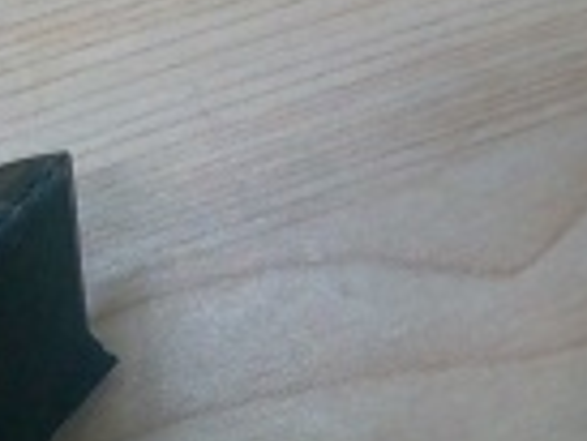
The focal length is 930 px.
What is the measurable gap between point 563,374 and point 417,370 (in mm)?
16

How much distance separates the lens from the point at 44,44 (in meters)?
0.128

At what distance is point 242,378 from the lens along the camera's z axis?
10.7 centimetres

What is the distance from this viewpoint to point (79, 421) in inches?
4.17

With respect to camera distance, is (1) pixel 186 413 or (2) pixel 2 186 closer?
(2) pixel 2 186

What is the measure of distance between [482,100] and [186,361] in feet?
0.163

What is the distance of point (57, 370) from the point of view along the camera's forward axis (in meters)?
0.092

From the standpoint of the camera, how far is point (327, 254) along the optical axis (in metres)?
0.112

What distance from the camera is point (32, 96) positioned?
0.124m

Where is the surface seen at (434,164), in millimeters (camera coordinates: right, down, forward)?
(18, -7, 116)

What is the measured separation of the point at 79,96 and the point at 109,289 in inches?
1.09

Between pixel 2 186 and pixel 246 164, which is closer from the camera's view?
pixel 2 186

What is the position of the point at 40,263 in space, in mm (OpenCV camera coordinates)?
(-22, 4, 85)

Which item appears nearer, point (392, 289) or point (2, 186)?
point (2, 186)

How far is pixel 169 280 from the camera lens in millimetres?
112

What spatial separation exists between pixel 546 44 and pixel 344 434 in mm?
58

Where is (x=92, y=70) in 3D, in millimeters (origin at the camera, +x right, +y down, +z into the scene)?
(-27, -20, 125)

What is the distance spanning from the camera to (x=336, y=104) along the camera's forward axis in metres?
0.121

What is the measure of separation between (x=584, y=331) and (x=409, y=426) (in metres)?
0.023

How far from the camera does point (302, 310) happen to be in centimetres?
11.0

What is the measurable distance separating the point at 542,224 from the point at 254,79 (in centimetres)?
4.2
